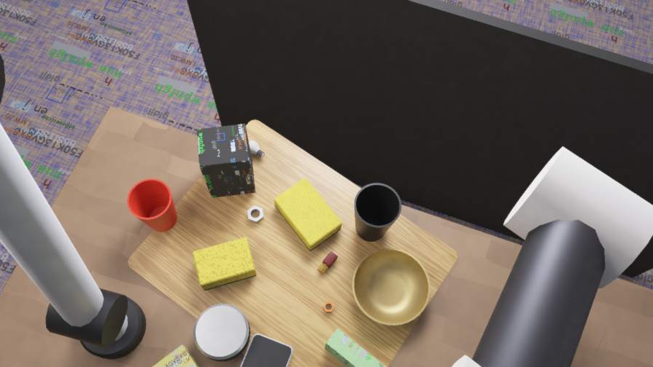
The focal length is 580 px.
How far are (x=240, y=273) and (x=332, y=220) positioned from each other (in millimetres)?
174

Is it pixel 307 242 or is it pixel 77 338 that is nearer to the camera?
pixel 77 338

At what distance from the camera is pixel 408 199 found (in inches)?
71.06

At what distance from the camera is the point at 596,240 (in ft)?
1.868

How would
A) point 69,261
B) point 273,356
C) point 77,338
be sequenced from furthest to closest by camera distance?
point 273,356 > point 77,338 > point 69,261

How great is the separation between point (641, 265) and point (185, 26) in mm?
1653

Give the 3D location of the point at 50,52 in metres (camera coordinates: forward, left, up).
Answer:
(1.992, 0.947, 0.452)

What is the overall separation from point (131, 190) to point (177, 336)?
0.243 m

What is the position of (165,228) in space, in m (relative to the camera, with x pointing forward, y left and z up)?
(0.966, 0.267, -0.075)

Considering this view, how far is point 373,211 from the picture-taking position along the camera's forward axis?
3.262 ft

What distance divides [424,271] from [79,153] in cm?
133.3

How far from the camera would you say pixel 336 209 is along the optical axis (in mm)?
1010

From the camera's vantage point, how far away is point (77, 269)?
2.215 ft

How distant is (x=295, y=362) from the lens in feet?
2.978

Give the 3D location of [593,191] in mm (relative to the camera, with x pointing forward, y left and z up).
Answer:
(581, -267, -8)

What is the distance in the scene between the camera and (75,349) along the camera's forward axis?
0.906 metres

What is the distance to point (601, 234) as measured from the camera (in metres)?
0.571

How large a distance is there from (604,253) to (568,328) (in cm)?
9.7

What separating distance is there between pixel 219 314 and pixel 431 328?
33.8cm

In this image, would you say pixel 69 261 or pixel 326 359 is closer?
pixel 69 261

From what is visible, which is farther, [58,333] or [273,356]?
[273,356]

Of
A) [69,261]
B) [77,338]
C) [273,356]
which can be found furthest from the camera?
[273,356]

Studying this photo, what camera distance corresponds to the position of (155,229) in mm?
969
